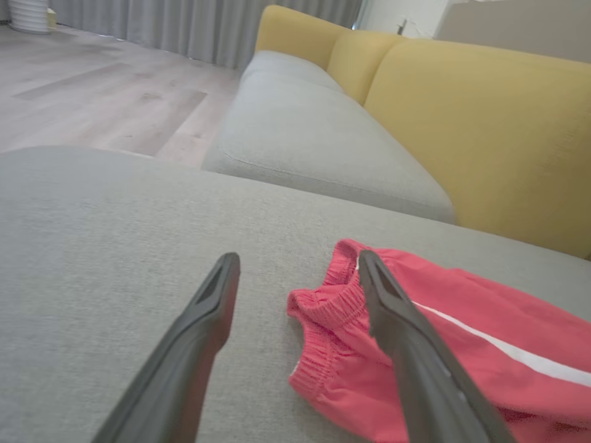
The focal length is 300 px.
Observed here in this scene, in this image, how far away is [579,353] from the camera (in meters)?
0.20

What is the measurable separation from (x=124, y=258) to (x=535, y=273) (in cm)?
48.4

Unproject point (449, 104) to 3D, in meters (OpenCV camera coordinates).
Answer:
(0.434, -0.330, 0.853)

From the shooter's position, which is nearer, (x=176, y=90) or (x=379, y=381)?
(x=379, y=381)

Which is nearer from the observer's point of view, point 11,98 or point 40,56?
point 11,98

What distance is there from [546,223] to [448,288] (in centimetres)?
56.1

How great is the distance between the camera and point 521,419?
0.17 m

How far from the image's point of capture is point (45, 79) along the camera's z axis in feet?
5.26

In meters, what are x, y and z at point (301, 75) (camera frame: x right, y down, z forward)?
(0.035, -0.775, 1.622)

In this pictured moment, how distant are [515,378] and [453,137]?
2.494 feet

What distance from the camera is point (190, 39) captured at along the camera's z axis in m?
3.22

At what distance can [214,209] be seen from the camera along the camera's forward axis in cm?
32.1

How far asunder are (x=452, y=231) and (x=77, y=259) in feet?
1.49

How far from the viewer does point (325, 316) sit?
18.2 cm

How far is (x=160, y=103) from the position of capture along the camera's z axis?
1740mm

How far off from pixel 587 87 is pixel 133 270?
0.77 metres

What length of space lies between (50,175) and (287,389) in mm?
325

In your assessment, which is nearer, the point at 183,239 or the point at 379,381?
the point at 379,381

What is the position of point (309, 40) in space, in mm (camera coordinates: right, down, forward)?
(114, -1478, 2500)

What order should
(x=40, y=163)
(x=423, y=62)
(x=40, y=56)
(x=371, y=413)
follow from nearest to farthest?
(x=371, y=413)
(x=40, y=163)
(x=423, y=62)
(x=40, y=56)

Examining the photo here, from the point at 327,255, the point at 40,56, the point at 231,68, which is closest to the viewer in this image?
the point at 327,255

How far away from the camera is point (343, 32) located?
2.42 meters

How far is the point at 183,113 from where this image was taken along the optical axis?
67.06 inches
